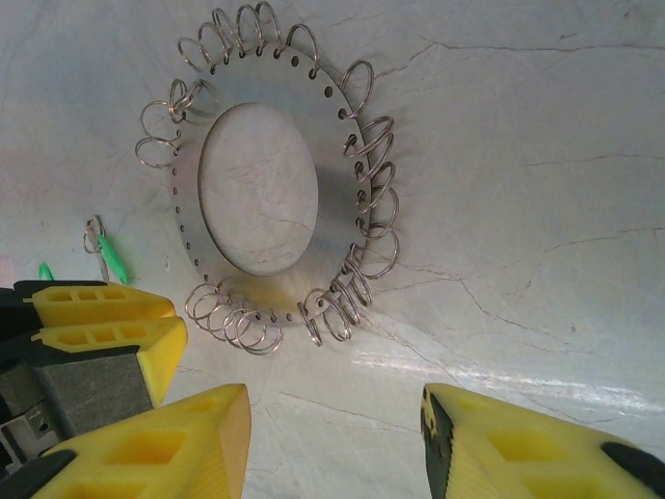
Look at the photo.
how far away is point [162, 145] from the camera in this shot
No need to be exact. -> Its depth is about 10 inches.
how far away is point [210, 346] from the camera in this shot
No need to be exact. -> Its depth is about 10 inches.
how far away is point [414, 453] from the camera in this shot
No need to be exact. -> Its depth is about 7 inches.
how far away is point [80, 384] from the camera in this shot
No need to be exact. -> Its depth is about 6 inches.
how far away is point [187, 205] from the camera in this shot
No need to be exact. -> Its depth is about 10 inches.
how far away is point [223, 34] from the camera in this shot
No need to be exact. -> Its depth is about 8 inches.
